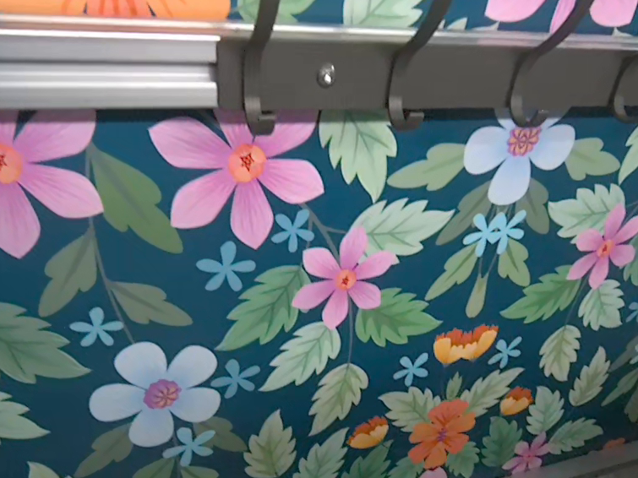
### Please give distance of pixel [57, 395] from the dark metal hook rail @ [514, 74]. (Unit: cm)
33.4

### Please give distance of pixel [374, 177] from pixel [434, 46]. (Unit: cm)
9.4

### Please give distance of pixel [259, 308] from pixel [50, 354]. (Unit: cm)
13.2

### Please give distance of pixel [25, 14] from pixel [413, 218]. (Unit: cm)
24.4

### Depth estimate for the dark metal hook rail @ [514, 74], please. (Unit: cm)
31.9

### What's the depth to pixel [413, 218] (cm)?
39.8

